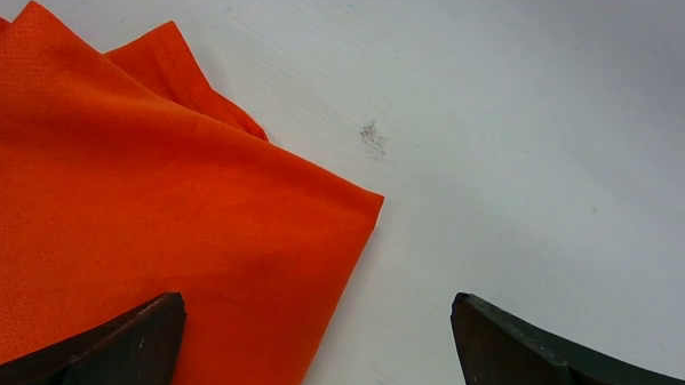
### gripper axis vs the cloth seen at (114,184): inside 2 inches? True or false?
false

